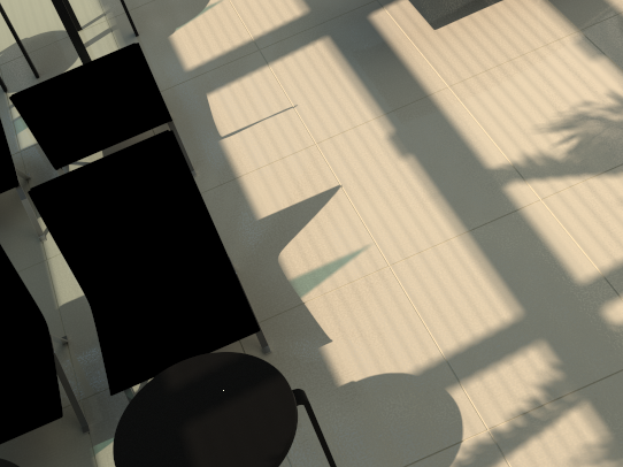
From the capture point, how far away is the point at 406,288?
190 inches

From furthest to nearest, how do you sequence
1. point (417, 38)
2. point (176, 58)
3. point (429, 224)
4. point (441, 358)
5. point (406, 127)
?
point (176, 58)
point (417, 38)
point (406, 127)
point (429, 224)
point (441, 358)

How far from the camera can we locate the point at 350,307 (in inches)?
190

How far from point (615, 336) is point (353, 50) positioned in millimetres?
2814

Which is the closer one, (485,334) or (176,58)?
(485,334)

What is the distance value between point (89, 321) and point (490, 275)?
2070 millimetres

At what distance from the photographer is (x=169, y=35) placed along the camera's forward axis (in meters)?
7.10

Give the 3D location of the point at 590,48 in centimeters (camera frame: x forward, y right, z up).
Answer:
(581, 156, 101)

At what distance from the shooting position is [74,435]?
468cm

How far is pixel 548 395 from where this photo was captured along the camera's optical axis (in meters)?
4.16

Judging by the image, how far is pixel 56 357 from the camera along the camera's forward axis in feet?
15.5

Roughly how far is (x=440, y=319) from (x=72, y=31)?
11.0 ft

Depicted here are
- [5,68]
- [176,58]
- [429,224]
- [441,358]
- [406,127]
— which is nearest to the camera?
[441,358]

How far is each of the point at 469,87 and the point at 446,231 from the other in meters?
1.15

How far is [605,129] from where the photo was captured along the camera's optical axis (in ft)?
17.4

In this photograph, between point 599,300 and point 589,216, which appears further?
point 589,216

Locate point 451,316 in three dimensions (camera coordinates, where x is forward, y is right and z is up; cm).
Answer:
(462, 65, -38)

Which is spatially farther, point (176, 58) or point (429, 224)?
point (176, 58)

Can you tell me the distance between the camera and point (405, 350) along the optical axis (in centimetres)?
454

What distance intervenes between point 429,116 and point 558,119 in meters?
0.71

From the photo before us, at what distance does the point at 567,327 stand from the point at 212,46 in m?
3.42

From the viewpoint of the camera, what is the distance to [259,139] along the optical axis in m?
5.99

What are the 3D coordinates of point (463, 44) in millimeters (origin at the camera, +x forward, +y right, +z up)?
(6152, 900, 1091)
